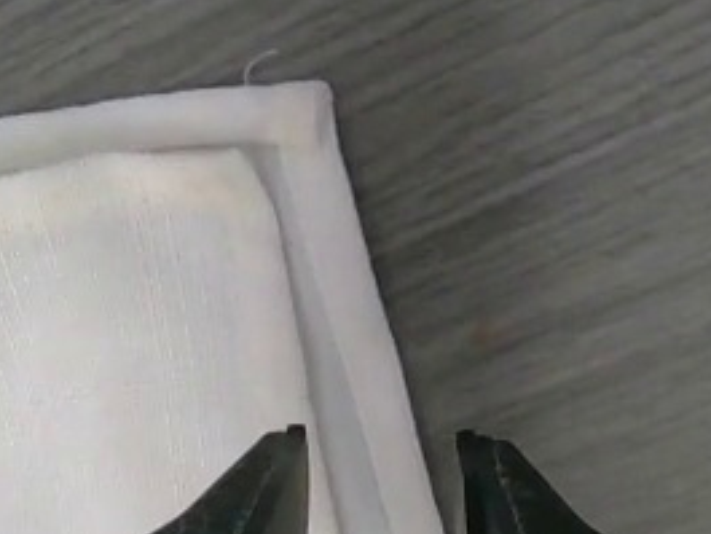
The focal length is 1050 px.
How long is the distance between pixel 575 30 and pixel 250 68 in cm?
5.1

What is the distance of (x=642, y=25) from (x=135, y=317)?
0.303 ft

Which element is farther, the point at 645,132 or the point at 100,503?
the point at 100,503

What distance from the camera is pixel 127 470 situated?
180 millimetres

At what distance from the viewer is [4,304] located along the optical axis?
0.575ft

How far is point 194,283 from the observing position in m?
0.172

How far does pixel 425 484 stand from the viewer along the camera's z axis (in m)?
0.172

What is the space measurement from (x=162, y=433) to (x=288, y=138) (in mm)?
54

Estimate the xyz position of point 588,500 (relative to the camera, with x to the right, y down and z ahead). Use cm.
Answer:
(3.8, 3.8, 16.8)

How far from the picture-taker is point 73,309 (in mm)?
176

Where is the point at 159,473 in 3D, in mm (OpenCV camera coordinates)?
(-33, 35, 179)

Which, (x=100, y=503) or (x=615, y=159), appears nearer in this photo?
(x=615, y=159)

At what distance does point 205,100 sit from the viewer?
17.0cm

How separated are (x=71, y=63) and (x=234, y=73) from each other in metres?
0.028

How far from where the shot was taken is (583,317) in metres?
0.165

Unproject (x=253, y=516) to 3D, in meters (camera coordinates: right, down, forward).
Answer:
(-0.010, 0.025, 0.106)

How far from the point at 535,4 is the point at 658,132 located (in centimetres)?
2.7

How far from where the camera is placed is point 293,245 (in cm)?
16.9

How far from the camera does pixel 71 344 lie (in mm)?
177

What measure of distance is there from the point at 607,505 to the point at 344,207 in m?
0.064
